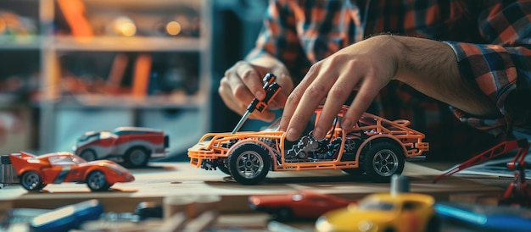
Prompt: is the small red toy car at [67, 171] further away than 76 centimeters from cam
Response: yes

Prompt: In this picture, how far from the camera is the screwdriver?
Response: 114 centimeters

Prompt: Please estimate how far the small red toy car at [67, 171] lies from the screwdriver at [261, 103].
Response: 26 centimeters

Prompt: What's the camera depth reading for pixel [424, 83]?
Response: 115 centimeters

Prompt: distance between pixel [481, 53] and the toy car chassis at [312, 153]?
Response: 29 centimeters

Prompt: Tell me the distance between the camera and the toy car chassis.
Response: 109 centimeters

Prompt: What depth would a depth sensor at the camera report for pixel [481, 53]?
Response: 120 centimeters

Prompt: I'd like the distance from the camera to pixel [77, 168].
Response: 104 centimeters

